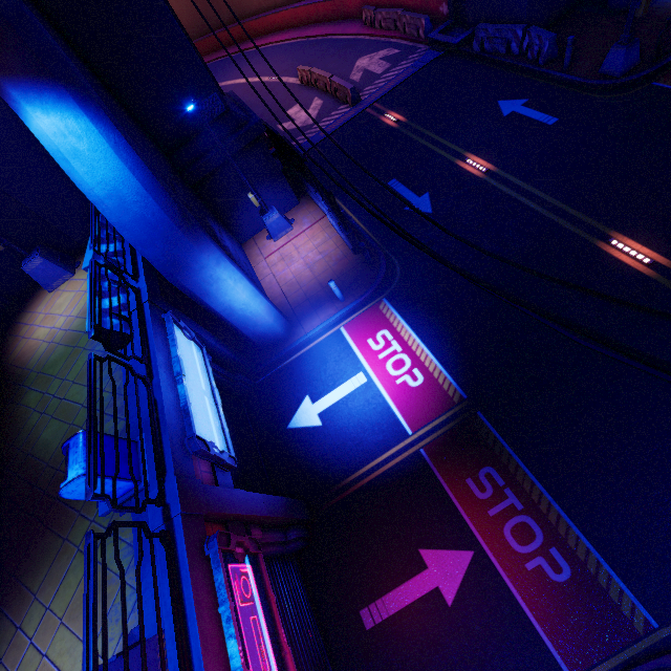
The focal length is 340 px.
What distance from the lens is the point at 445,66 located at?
667 inches

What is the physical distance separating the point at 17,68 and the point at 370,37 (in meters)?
22.5

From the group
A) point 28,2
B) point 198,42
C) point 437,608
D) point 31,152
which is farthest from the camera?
point 198,42

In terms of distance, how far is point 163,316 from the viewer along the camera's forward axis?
7.86 metres

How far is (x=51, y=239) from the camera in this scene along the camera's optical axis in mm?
11398

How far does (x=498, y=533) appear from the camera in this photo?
24.3 feet

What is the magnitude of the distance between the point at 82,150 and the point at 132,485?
7.04 metres

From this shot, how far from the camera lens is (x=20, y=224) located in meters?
10.8

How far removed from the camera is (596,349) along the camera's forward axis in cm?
185

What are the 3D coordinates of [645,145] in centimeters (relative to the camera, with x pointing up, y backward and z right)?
(599, -1056, 975)

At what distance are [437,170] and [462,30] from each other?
10.4 metres

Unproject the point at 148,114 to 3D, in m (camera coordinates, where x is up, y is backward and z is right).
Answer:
(7.59, -11.53, -6.43)

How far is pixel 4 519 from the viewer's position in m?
6.95

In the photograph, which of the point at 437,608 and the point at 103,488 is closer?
the point at 103,488

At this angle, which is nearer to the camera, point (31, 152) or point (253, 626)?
point (253, 626)

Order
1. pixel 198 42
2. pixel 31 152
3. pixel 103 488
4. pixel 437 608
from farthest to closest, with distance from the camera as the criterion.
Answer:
pixel 198 42 > pixel 31 152 > pixel 437 608 > pixel 103 488

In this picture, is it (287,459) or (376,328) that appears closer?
(287,459)

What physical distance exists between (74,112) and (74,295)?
555cm

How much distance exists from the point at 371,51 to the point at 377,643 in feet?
91.3

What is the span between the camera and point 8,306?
1202cm

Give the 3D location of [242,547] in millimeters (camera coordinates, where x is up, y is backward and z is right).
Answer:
(-3520, -5562, -1538)

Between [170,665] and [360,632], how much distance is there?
16.2 ft

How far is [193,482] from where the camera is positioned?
18.6 feet
